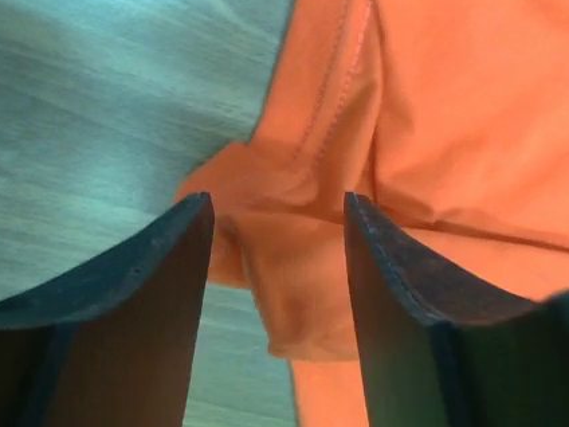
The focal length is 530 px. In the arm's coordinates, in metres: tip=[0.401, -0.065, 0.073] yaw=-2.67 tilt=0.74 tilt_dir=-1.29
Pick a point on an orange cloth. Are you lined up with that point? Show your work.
Orange cloth: at (501, 67)
Spot straight below the gripper: (259, 164)
Offset right in the picture ~ 0.094 m
Offset up in the picture ~ 0.035 m
Picture right, in the arm's axes = (cos(yaw), sin(yaw)) = (cos(-2.67), sin(-2.67)) = (-0.891, -0.454)
Picture up, in the arm's axes = (-sin(yaw), cos(yaw)) = (0.454, -0.891)
Move = offset right * picture right + offset up * picture up = 0.094 * (-0.891, -0.454) + 0.035 * (0.454, -0.891) = (-0.068, -0.074) m
Goal = tip + move = (0.401, -0.065) + (-0.068, -0.074) = (0.333, -0.139) m
Length of the move = sqrt((-0.068)**2 + (-0.074)**2) = 0.100 m
Lined up (within 0.02 m)? 0.100 >= 0.02, so no
